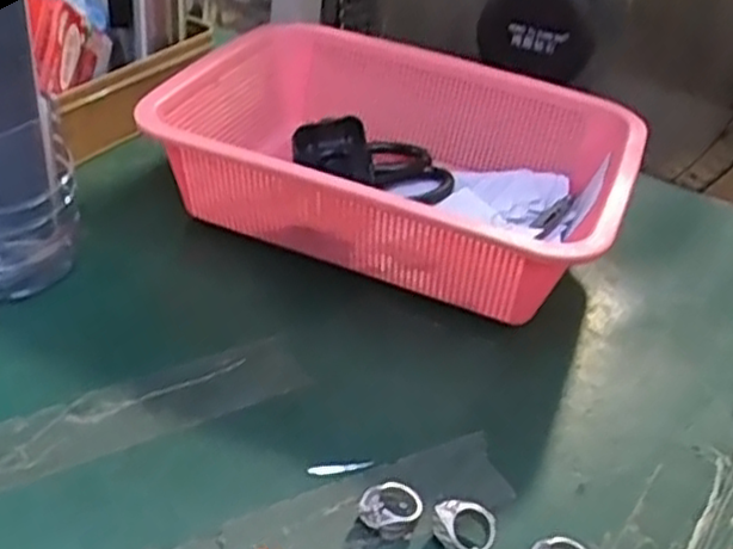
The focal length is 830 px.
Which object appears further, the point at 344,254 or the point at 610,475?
the point at 344,254

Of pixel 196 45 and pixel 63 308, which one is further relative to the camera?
pixel 196 45

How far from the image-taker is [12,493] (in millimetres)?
372

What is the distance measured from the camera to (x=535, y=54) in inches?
26.39

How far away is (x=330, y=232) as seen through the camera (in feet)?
1.658

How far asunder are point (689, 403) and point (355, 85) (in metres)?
0.344

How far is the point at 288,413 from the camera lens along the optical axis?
0.431 meters

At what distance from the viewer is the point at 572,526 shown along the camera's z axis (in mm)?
399

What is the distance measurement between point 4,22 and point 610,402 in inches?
15.25

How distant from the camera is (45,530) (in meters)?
0.359

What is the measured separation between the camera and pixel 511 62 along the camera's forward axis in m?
0.686

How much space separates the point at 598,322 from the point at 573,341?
0.025 m

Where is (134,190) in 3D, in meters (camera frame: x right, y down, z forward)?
(-0.166, -0.060, 0.590)

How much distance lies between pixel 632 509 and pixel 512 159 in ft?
0.962

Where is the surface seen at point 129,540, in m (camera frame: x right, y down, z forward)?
(-0.104, 0.117, 0.362)

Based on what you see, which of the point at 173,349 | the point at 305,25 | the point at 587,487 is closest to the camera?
the point at 587,487

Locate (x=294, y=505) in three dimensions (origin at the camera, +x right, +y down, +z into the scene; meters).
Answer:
(-0.034, 0.108, 0.388)

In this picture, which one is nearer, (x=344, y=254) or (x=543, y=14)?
(x=344, y=254)

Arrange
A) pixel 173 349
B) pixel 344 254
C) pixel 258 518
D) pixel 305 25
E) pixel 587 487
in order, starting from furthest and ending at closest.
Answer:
pixel 305 25
pixel 344 254
pixel 173 349
pixel 587 487
pixel 258 518

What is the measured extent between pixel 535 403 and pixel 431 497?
3.96 inches

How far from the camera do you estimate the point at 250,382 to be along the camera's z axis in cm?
44.4

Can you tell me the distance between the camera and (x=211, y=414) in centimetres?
42.4

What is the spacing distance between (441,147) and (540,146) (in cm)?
8.3
